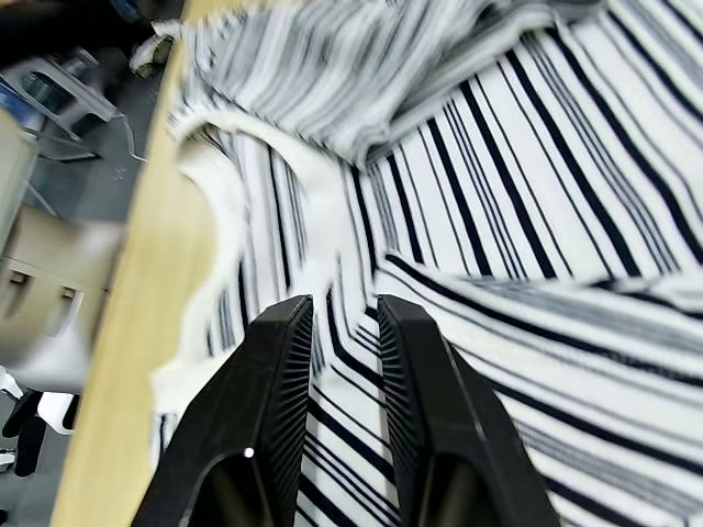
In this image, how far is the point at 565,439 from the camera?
8.5 cm

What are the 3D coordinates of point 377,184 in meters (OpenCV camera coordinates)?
(0.011, -0.040, 0.138)

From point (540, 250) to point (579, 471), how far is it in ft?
0.20

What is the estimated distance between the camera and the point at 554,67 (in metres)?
0.12

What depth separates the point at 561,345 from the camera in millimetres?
93

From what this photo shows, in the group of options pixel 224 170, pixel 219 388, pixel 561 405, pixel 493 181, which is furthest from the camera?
pixel 224 170

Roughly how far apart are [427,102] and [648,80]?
0.246ft

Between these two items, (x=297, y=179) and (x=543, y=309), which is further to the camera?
(x=297, y=179)

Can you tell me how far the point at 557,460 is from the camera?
0.08 meters

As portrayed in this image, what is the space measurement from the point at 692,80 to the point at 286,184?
0.15 metres

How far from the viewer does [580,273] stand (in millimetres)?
99

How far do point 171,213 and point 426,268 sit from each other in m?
0.14

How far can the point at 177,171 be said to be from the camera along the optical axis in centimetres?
19.2

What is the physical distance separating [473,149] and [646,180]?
54 mm

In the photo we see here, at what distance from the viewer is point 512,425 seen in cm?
5.8

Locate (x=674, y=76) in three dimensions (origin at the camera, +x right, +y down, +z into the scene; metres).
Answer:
(0.107, -0.068, 0.107)

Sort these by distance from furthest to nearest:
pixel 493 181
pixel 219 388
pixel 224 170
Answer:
pixel 224 170 > pixel 493 181 > pixel 219 388

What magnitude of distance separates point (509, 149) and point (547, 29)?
5.7cm

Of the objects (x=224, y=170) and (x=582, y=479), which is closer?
(x=582, y=479)

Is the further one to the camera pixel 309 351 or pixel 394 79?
pixel 394 79

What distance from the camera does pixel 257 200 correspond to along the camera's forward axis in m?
0.16

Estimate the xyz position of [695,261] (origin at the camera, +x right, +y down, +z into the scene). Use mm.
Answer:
(94, -6, 90)

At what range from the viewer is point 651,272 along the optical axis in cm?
9.2
